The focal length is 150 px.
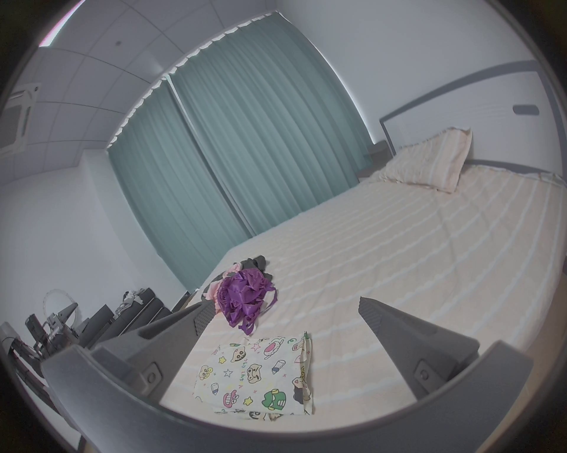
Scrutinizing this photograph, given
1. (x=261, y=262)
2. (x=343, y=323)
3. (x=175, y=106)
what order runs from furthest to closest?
(x=175, y=106) → (x=261, y=262) → (x=343, y=323)

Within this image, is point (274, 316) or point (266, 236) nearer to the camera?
point (274, 316)

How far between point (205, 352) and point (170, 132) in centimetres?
220.2

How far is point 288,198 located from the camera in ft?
5.450

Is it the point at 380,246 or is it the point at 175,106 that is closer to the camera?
the point at 380,246

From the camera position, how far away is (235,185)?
1626mm

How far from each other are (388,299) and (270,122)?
67.75 inches

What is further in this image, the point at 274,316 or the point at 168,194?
the point at 168,194

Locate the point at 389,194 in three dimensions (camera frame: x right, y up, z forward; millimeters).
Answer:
(611, 186, 759)

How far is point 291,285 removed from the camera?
556 mm

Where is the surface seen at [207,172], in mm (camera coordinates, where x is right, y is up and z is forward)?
(-865, 623, 1585)

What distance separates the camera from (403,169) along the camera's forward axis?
2.485ft

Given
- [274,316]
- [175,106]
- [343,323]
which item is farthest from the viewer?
[175,106]

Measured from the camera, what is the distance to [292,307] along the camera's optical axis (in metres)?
0.448

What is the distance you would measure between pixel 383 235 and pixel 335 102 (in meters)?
1.607

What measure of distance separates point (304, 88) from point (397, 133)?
3.474 ft

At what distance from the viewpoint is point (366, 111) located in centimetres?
120.0

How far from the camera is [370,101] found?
1.067 metres

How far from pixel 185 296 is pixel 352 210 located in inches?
102.97

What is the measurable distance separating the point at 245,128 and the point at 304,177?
83.1 centimetres

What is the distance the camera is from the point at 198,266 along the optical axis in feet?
6.562

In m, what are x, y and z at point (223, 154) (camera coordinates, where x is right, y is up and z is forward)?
(-0.651, 0.785, 1.520)

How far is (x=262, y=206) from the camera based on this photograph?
1.696 m
